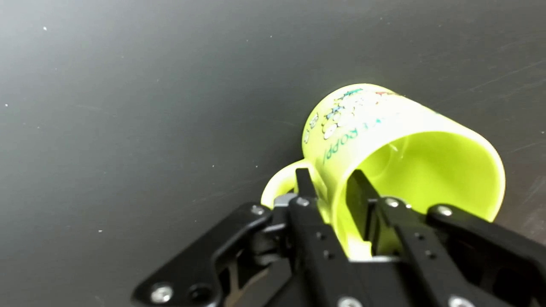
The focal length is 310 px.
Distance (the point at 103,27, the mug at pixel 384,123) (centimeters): 18
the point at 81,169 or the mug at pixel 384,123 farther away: point at 81,169
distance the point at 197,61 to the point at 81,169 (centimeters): 12
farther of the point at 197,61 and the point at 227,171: point at 227,171
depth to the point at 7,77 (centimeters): 20
